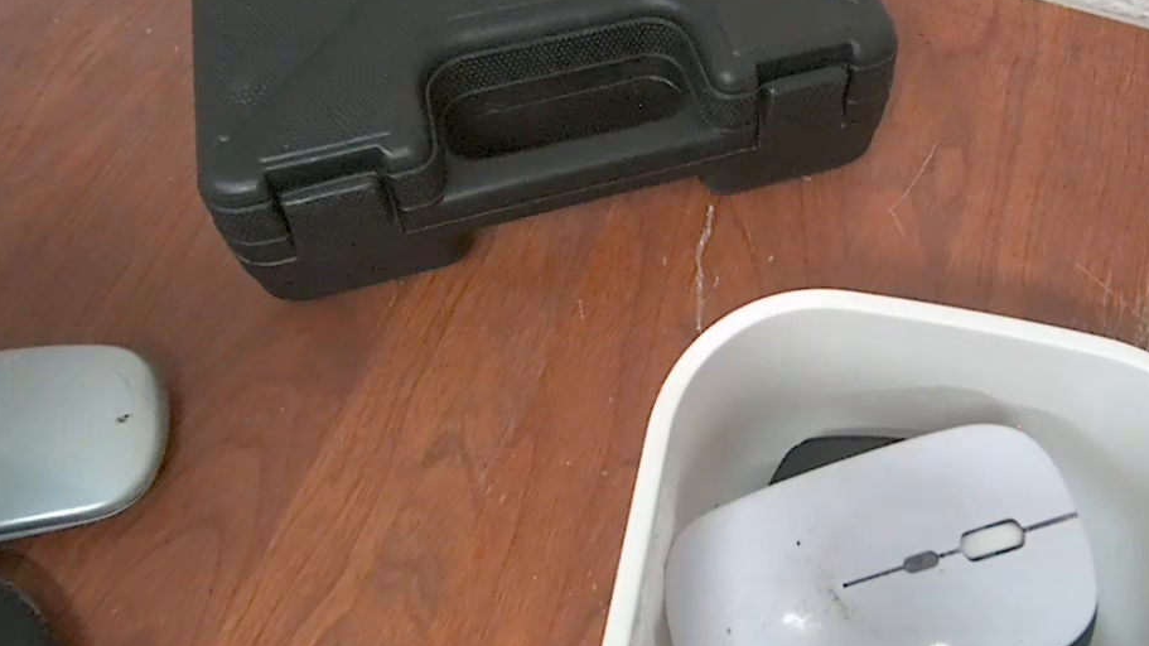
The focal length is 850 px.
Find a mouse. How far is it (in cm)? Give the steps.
Pixel: (896, 577)
Edges: (671, 637), (1083, 523)
Apparent size = sqrt((1083 - 671)^2 + (637 - 523)^2) = 427 px
Physical size ≈ 10.8 cm
Depth = focal length * physical size / apparent size = 850 * 10.8 / 427 = 21.5 cm
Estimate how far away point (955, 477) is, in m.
0.220
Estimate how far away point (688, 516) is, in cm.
24.1
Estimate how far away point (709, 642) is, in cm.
21.2
